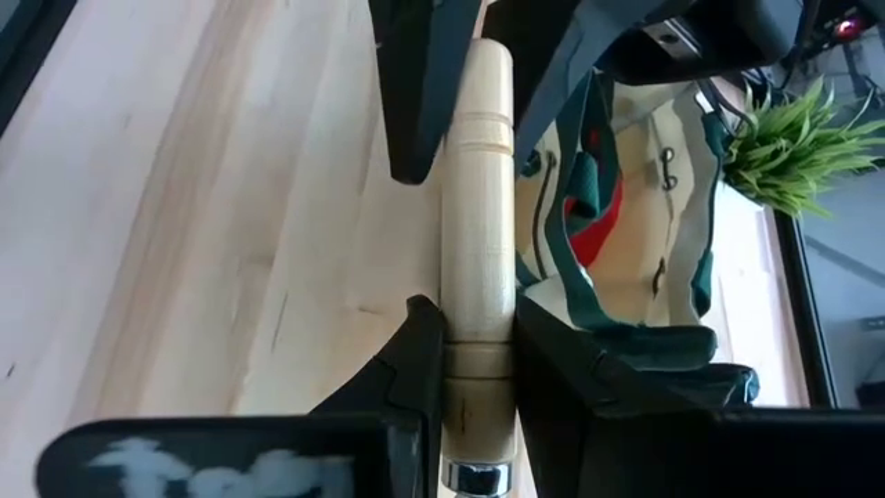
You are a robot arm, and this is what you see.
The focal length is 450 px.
Q: In the real world, how wide is the pale wooden handle, in centimetres?
A: 1.6 centimeters
Q: Figure out the length of the pale wooden handle. Measure in centimetres.
A: 9.3 centimeters
